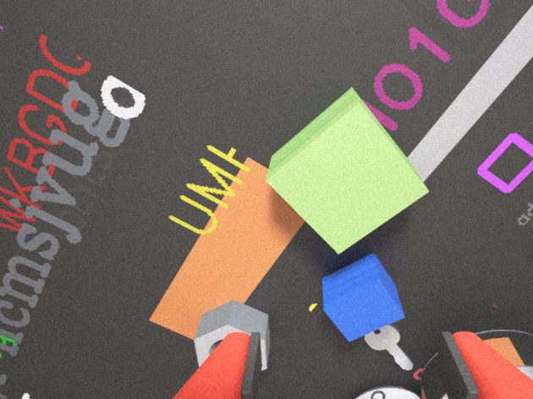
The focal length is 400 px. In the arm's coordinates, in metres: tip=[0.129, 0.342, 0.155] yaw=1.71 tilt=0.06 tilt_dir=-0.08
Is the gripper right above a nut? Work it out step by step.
Nut: pixel (229, 322)
Where the gripper would land: (335, 218)
Error right in the image ≈ -0.053 m
Error up in the image ≈ -0.069 m
Image right, in the arm's axes = (cos(yaw), sin(yaw)) = (cos(1.71), sin(1.71)) = (-0.139, 0.990)
Image up, in the arm's axes = (-sin(yaw), cos(yaw)) = (-0.990, -0.139)
Move = error right · image right + error up · image up = -0.053 · (-0.139, 0.990) + (-0.069) · (-0.990, -0.139) = (0.076, -0.043) m
Target = tip + move = (0.129, 0.342) + (0.076, -0.043) = (0.205, 0.299) m
Distance to move = √(0.076² + (-0.043)²) = 0.087 m
Lined up (within 0.02 m)? 0.087 ≥ 0.02, so no
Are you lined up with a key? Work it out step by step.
Key: pixel (389, 343)
Where the gripper would land: (335, 218)
Error right in the image ≈ 0.038 m
Error up in the image ≈ -0.099 m
Image right, in the arm's axes = (cos(yaw), sin(yaw)) = (cos(1.71), sin(1.71)) = (-0.139, 0.990)
Image up, in the arm's axes = (-sin(yaw), cos(yaw)) = (-0.990, -0.139)
Move = error right · image right + error up · image up = 0.038 · (-0.139, 0.990) + (-0.099) · (-0.990, -0.139) = (0.093, 0.051) m
Target = tip + move = (0.129, 0.342) + (0.093, 0.051) = (0.222, 0.393) m
Distance to move = √(0.093² + 0.051²) = 0.106 m
Lined up (within 0.02 m)? 0.106 ≥ 0.02, so no
